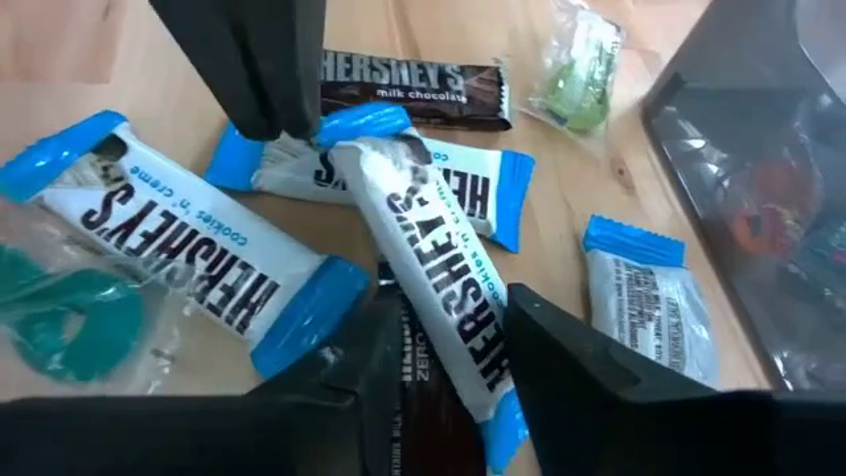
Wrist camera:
Q: If I want the fingers aimed exactly at the dark brown mini bar at (413, 89), how do I shift them without going forward in centimetres?
A: 1.3 to the left and 5.0 up
Q: For the TCP to reach the dark wrapper at (413, 364), what translation is needed in the TCP frame in centimetres?
A: 1.2 to the left, 0.9 down and 1.2 back
Q: How far laterally do the gripper fingers have to travel to be aligned with the blue-and-white mini bar at (443, 311) in centimetres?
A: 0.5 to the left
